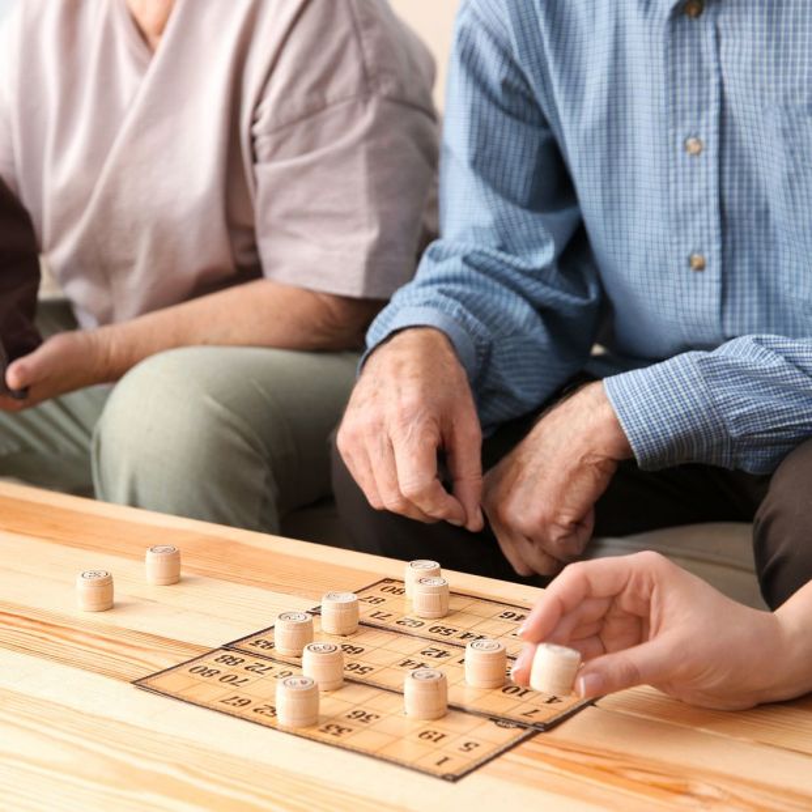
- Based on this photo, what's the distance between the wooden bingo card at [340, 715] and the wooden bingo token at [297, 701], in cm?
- 2.7 centimeters
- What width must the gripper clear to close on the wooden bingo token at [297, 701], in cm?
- 2.0 centimeters
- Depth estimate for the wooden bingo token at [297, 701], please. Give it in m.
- 0.996 meters
